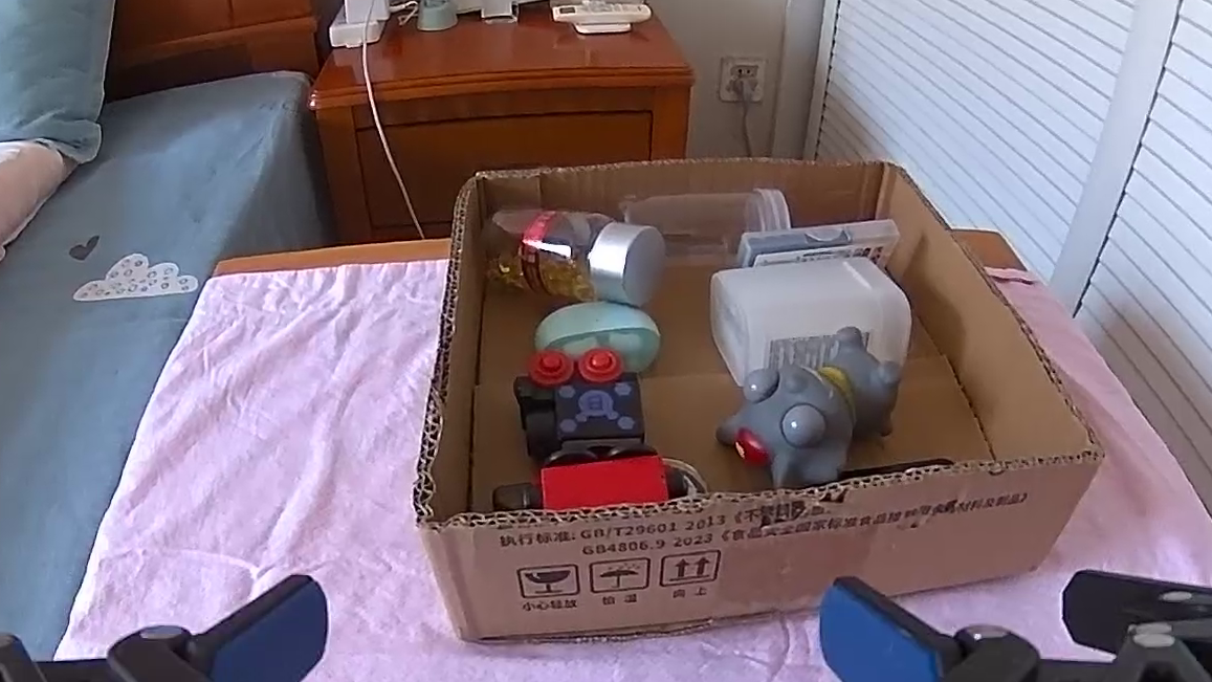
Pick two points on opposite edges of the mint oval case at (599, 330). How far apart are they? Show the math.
True span ≈ 5.7 cm
Opposite edges: (545, 318), (659, 345)
Span in pixels = √((659 − 545)² + (345 − 318)²) = 117 px
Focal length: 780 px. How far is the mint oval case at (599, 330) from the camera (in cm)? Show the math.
Depth = focal length × true span / span in pixels = 780 × 5.7 / 117 = 38.0 cm
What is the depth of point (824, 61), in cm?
124.9
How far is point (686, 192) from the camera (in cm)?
43.1
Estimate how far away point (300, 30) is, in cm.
96.7
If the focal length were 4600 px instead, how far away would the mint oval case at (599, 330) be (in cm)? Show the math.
Depth = focal length × true span / span in pixels = 4600 × 5.7 / 117 = 224.1 cm
